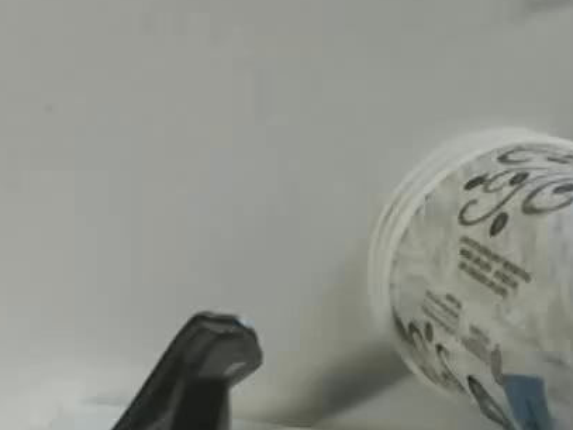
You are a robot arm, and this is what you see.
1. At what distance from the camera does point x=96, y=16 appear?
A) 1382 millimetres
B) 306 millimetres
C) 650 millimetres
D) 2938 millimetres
B
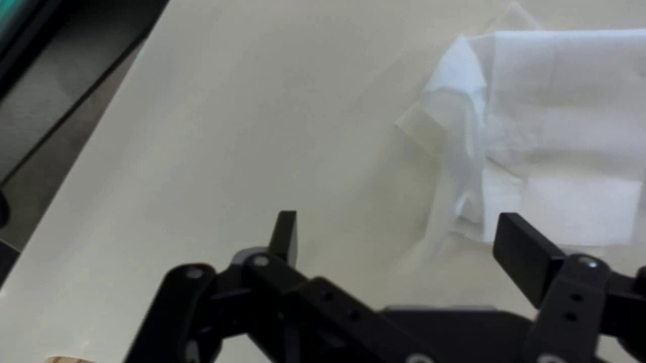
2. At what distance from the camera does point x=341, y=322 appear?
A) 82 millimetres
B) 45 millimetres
A
